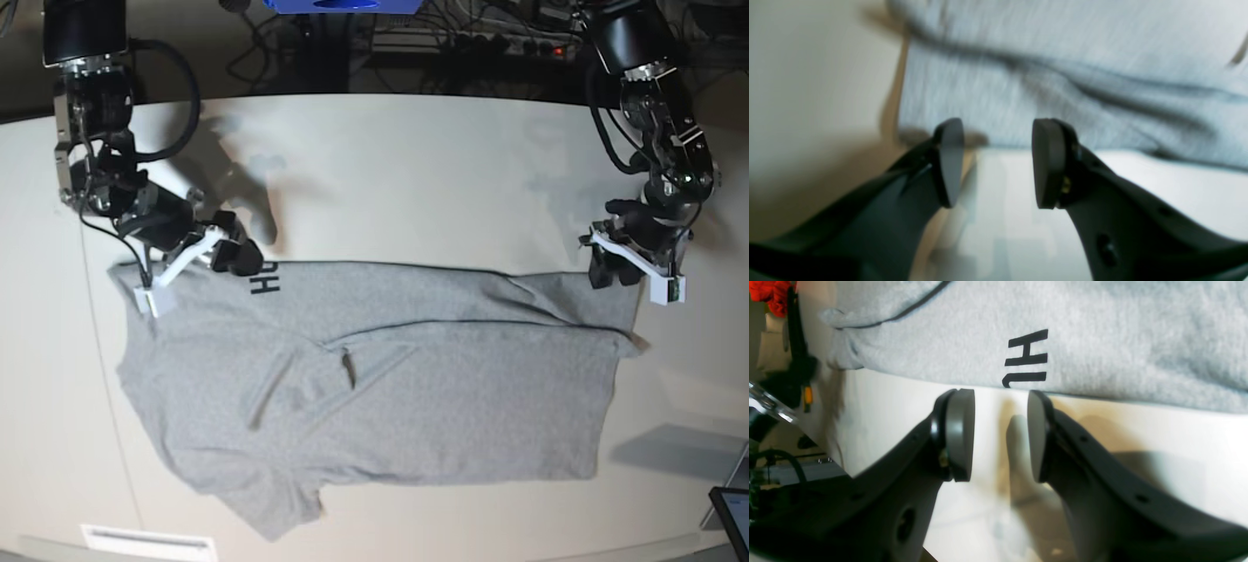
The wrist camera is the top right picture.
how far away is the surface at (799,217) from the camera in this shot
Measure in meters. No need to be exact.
0.14

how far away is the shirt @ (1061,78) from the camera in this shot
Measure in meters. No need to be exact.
0.18

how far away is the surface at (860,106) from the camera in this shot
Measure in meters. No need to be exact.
0.16

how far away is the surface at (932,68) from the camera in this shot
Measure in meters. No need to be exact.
0.17

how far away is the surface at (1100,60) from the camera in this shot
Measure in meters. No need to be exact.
0.19

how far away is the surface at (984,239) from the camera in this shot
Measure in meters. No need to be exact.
0.15

